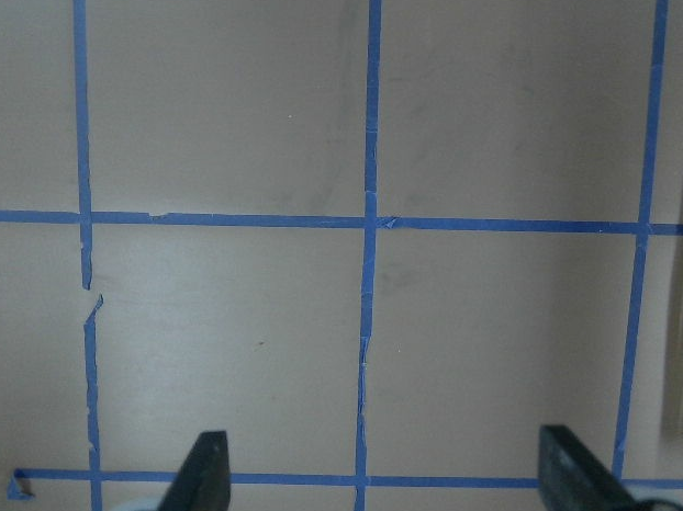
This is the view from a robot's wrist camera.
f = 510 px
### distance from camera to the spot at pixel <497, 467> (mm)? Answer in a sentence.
The spot at pixel <497, 467> lies at roughly 472mm from the camera.

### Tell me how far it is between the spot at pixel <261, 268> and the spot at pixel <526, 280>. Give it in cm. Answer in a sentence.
Taking depth into account, the spot at pixel <261, 268> and the spot at pixel <526, 280> are 23.2cm apart.

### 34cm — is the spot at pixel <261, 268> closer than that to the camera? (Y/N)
N.

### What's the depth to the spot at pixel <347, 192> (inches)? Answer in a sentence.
Measured from the camera, the spot at pixel <347, 192> is 17.2in away.

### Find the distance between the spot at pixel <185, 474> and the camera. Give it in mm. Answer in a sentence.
From where the picture was taken, the spot at pixel <185, 474> is about 120mm away.

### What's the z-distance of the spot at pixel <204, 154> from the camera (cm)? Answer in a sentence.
In camera coordinates, the spot at pixel <204, 154> has a depth of 43.2cm.

